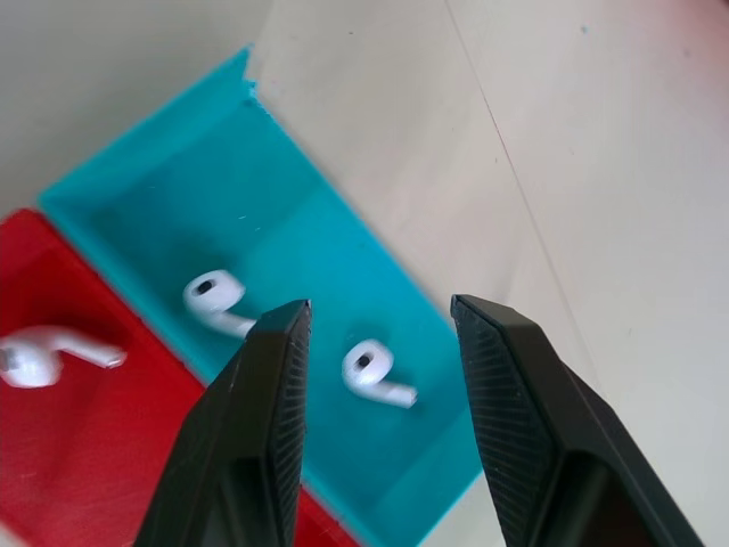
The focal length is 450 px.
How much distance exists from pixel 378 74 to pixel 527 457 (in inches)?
7.93

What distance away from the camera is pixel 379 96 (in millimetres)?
222

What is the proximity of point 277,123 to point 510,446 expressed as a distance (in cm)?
17.8

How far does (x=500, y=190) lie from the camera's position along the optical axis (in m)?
0.237

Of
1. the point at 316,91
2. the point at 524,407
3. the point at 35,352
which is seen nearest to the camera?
the point at 524,407

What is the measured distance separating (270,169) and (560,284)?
16.3cm

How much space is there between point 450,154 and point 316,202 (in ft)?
0.247

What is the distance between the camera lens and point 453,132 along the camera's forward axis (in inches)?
9.09

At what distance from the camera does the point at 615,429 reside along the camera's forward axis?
0.062 meters

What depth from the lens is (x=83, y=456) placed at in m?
0.177

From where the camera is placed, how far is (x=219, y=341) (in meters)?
0.187

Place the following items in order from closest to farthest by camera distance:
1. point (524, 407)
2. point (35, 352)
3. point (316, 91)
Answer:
point (524, 407) → point (35, 352) → point (316, 91)

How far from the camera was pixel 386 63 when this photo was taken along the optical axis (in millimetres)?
223

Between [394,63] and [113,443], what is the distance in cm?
21.4

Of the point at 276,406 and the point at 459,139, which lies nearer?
the point at 276,406

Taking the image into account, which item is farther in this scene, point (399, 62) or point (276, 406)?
point (399, 62)

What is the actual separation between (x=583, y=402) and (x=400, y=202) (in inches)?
6.60

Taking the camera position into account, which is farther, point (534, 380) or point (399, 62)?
point (399, 62)

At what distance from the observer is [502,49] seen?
23.9cm

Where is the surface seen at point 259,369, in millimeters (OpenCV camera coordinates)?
(-16, 15, 70)

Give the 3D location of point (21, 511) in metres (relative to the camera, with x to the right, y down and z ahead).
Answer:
(-0.129, 0.091, 0.171)

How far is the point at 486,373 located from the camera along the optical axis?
8.0 cm

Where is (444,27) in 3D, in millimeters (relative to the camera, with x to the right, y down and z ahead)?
(45, -127, 231)
